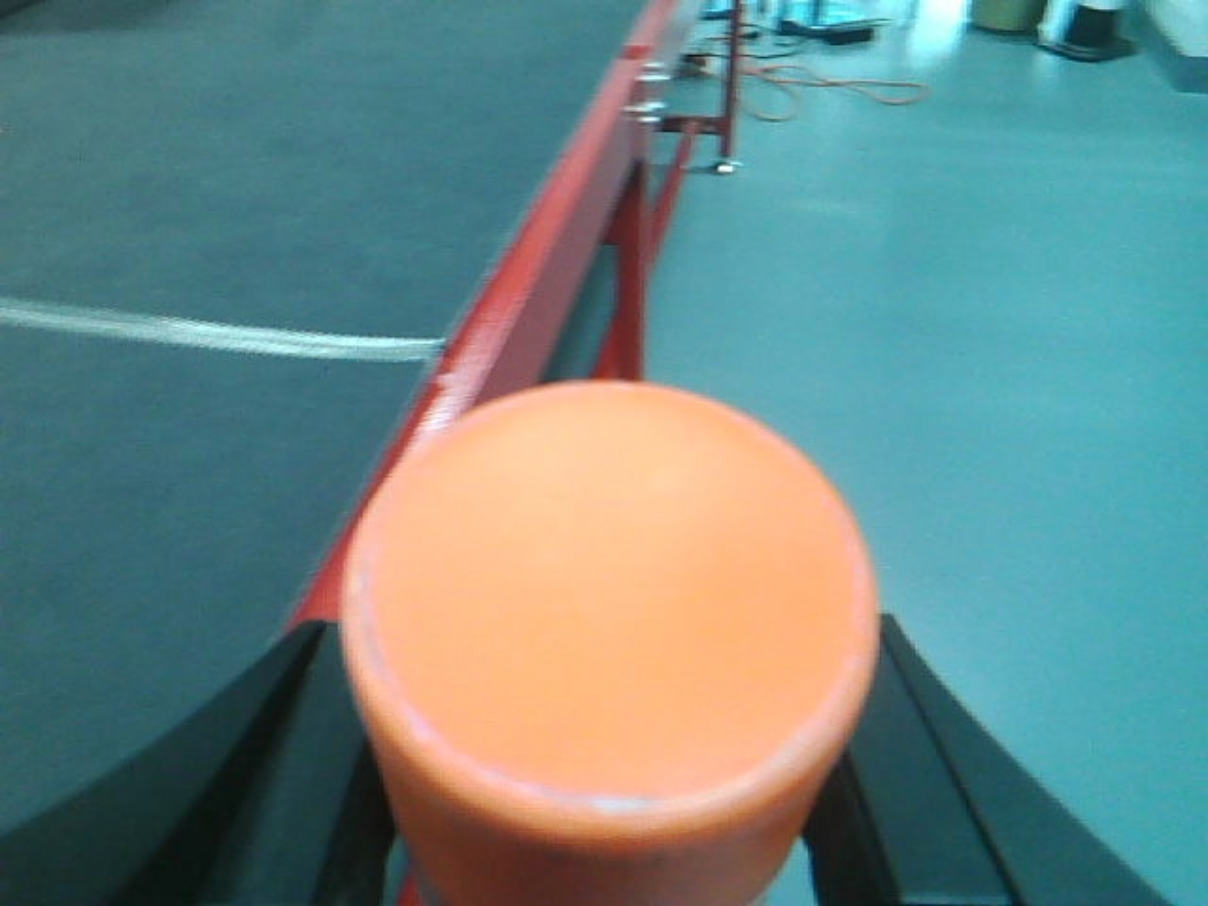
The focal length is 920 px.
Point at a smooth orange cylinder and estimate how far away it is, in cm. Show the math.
Position in the image: (608, 587)
Edges: (342, 643), (876, 643)
Size in the image = 876 - 342 = 534 px
Actual size ≈ 4.9 cm
Depth = focal length × actual size / size in the image = 920 × 4.9 / 534 = 8.4 cm
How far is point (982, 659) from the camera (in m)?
1.277
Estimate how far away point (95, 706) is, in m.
0.424
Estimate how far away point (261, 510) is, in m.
0.572
